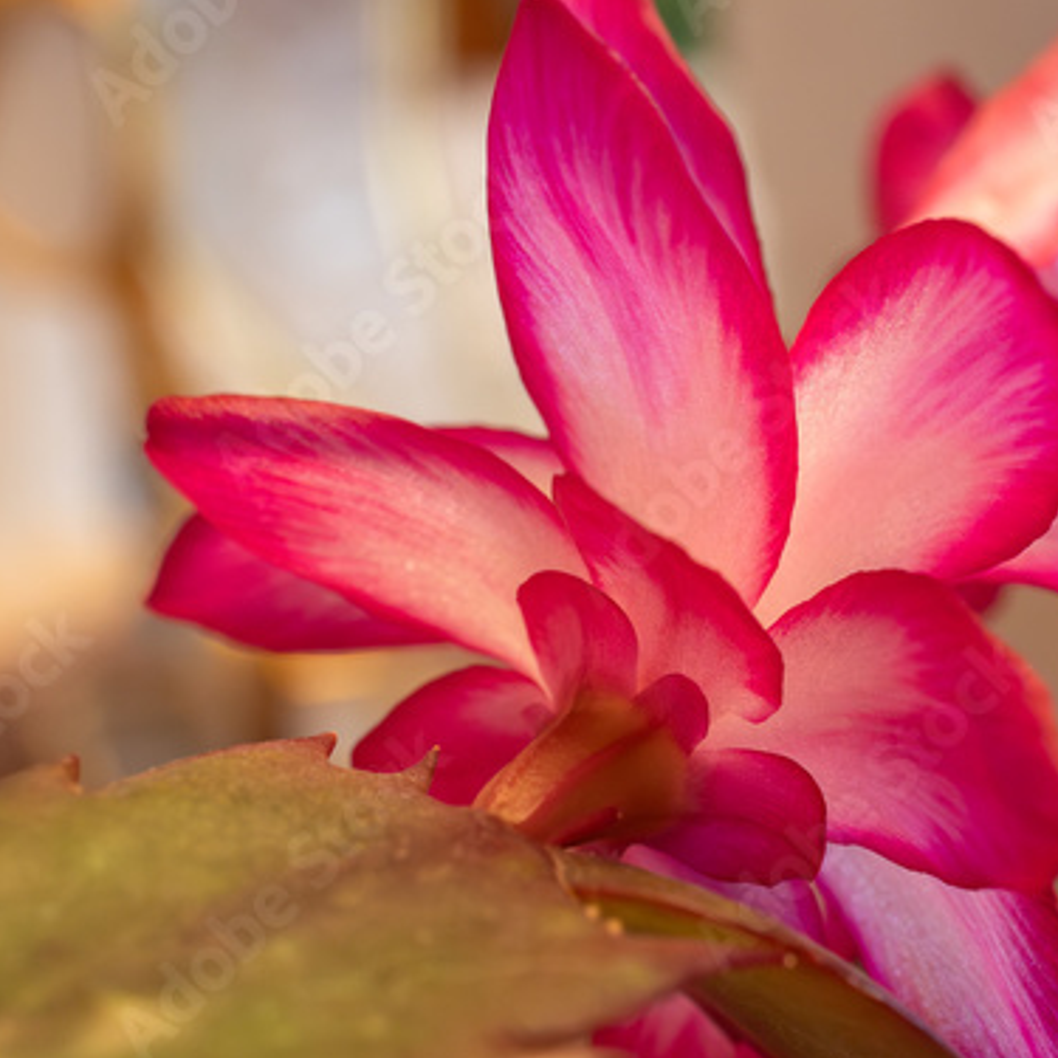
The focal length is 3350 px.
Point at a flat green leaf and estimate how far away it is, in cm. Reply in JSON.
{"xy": [847, 1048], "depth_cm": 14.7}
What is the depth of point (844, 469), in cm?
16.3
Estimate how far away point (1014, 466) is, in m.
0.158
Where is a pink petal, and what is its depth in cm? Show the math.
Position in the image: (636, 303)
Edges: (523, 4), (749, 596)
Size in pixels = sqrt((749 - 523)^2 + (596 - 4)^2) = 634 px
Actual size: about 3.0 cm
Distance = focal length * actual size / size in pixels = 3350 * 3.0 / 634 = 15.9 cm
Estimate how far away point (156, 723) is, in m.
0.460
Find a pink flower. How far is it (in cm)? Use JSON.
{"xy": [712, 568], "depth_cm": 15.7}
